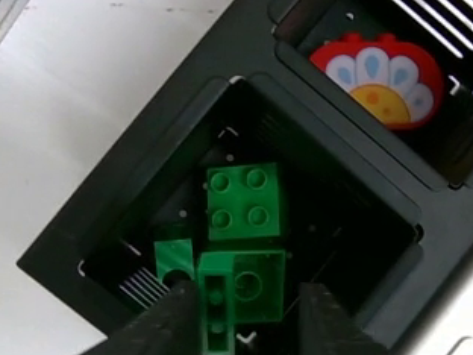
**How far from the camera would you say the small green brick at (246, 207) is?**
252mm

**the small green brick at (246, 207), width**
32mm

